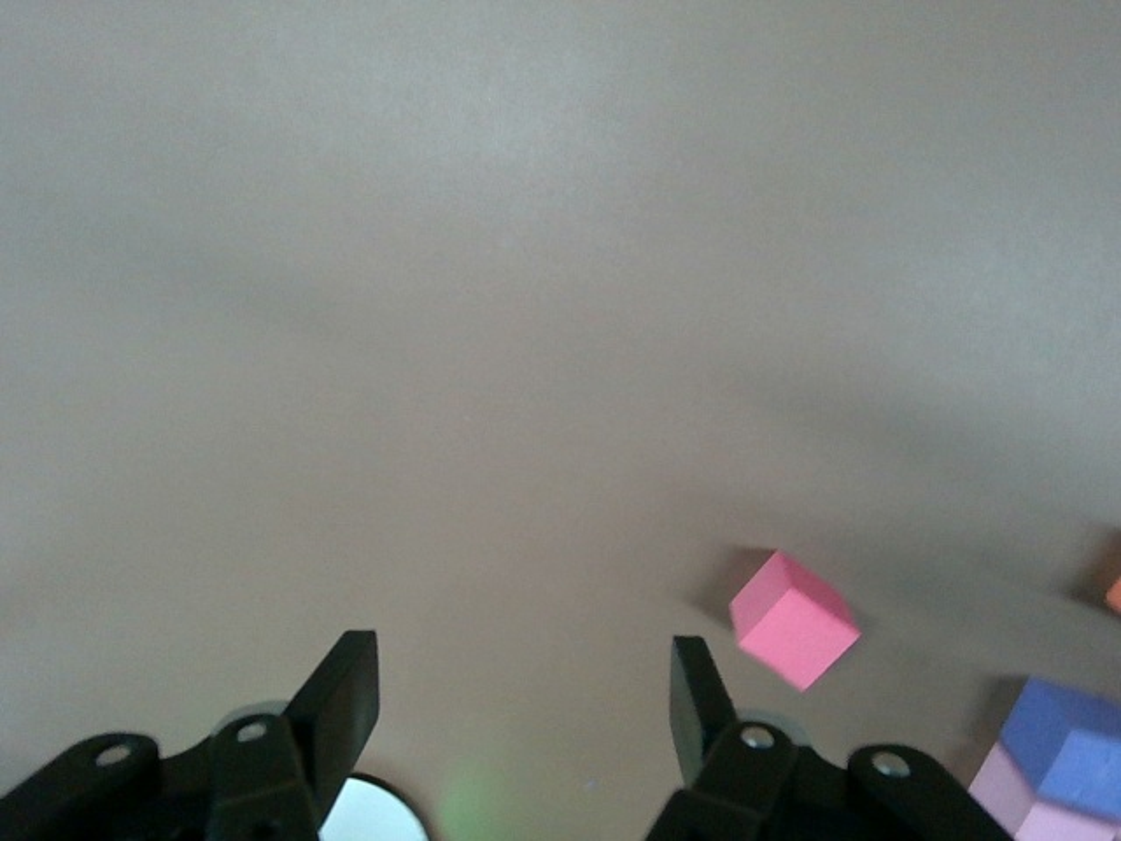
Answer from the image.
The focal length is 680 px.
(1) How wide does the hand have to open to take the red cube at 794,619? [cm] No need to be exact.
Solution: Looks like 8 centimetres.
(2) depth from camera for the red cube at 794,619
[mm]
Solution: Around 473 millimetres.
